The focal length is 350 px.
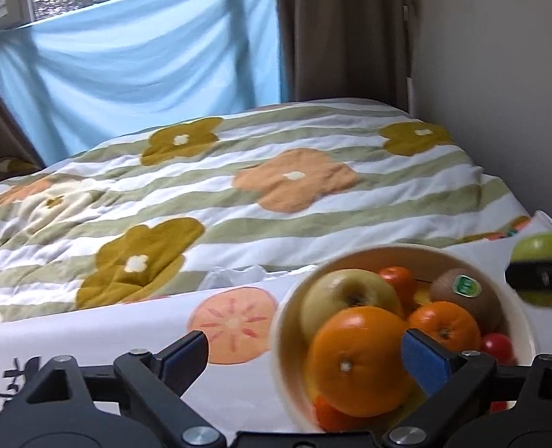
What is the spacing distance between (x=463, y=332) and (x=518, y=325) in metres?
0.067

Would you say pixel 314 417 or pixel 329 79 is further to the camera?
pixel 329 79

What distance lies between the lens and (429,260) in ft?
0.954

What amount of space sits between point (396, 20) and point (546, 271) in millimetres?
1363

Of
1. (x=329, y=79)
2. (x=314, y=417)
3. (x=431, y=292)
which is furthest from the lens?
(x=329, y=79)

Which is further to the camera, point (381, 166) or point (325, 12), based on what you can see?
point (325, 12)

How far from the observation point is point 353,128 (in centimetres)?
104.3

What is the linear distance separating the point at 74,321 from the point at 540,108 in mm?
1056

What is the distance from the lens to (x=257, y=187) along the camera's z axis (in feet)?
2.716

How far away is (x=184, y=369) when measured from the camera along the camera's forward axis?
4.75 inches

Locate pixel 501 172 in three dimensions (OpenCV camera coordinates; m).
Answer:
(0.689, -0.176, 0.914)

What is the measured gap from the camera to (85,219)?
854 mm

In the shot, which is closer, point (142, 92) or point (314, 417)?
point (314, 417)

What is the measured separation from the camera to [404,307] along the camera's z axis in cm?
26.8

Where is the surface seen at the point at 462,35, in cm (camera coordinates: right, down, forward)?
(58.4, -63.6, 90.5)

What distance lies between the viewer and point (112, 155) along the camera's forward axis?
44.03 inches

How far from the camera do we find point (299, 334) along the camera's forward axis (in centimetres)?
25.9

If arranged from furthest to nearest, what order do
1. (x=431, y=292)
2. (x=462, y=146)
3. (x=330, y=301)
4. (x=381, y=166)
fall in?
(x=462, y=146)
(x=381, y=166)
(x=431, y=292)
(x=330, y=301)

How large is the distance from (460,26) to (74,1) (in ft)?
4.941

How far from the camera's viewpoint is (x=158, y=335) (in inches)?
11.68

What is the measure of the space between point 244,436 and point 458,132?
1.272 m

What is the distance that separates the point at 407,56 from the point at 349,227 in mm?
975

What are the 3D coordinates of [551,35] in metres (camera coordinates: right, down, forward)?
(0.650, -0.489, 0.560)
